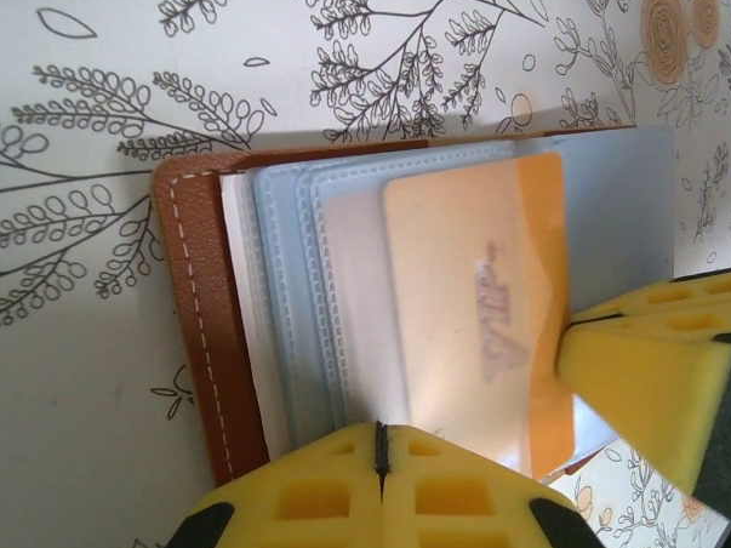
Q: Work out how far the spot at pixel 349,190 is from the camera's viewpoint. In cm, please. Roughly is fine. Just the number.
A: 9
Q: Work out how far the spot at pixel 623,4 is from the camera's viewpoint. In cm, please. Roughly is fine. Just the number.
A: 16
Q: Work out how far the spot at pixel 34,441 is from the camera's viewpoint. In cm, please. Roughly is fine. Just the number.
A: 7
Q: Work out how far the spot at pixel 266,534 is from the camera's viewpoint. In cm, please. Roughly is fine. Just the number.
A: 6
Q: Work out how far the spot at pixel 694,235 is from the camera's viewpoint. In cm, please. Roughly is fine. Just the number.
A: 20
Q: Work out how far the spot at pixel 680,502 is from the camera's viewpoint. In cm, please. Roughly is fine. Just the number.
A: 21
